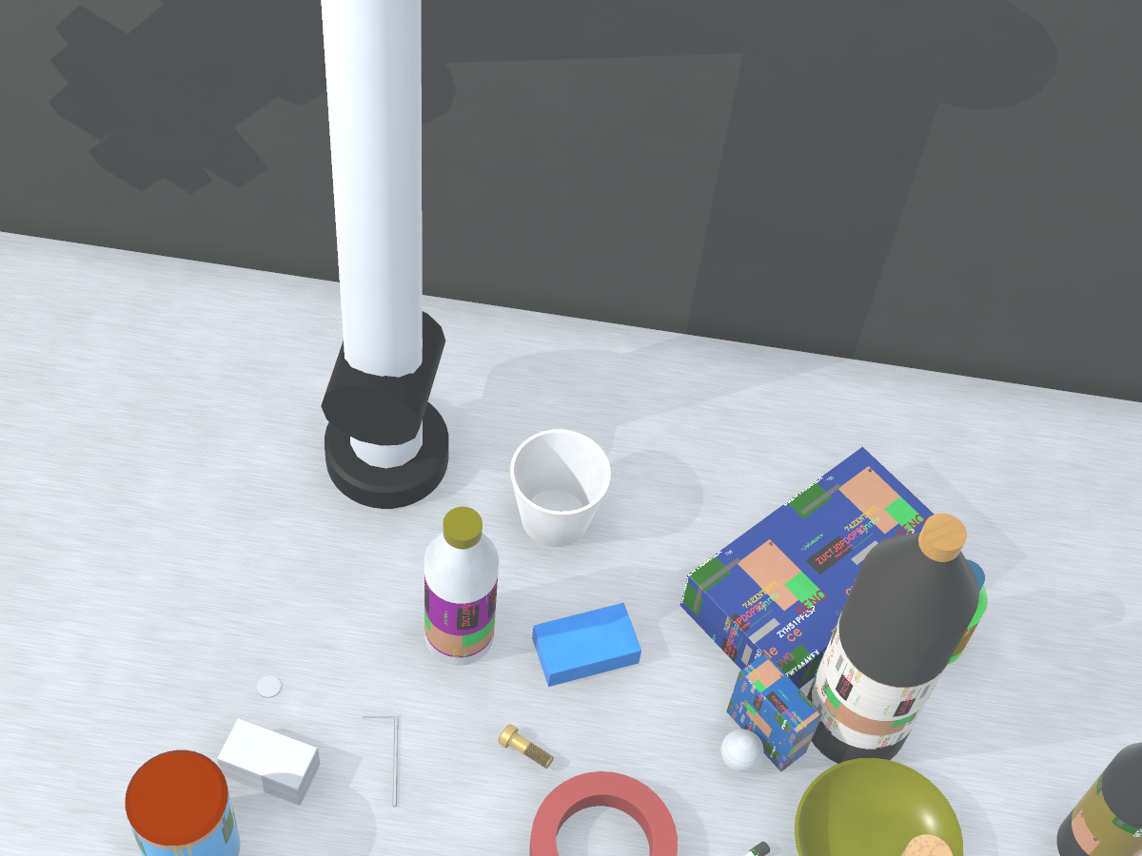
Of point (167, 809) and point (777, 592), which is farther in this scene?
point (777, 592)

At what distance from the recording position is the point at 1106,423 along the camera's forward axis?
167.1cm

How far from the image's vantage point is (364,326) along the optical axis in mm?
1383

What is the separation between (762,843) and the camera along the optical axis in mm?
1409

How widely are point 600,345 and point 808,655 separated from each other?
38.8 cm

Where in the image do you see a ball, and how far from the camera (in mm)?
[742, 750], 1427 mm

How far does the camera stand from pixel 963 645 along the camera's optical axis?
1.496 meters

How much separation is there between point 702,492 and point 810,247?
0.781 ft

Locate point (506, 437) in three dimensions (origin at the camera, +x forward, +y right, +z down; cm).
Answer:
(161.8, -5.8, 0.8)

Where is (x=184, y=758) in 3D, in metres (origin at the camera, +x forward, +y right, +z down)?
(1.310, -0.285, 0.244)

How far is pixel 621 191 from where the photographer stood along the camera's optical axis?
1542 millimetres

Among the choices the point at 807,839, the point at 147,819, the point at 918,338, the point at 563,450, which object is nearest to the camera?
the point at 147,819

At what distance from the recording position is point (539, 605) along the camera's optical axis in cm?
152.4

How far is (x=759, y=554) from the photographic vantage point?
4.926 ft

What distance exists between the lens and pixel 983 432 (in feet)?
5.433

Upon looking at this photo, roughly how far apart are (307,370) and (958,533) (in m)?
0.672

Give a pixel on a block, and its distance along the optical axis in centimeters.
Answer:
(268, 761), 139.3 centimeters

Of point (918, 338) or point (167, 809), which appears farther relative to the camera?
point (918, 338)

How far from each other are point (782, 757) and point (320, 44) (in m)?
0.689
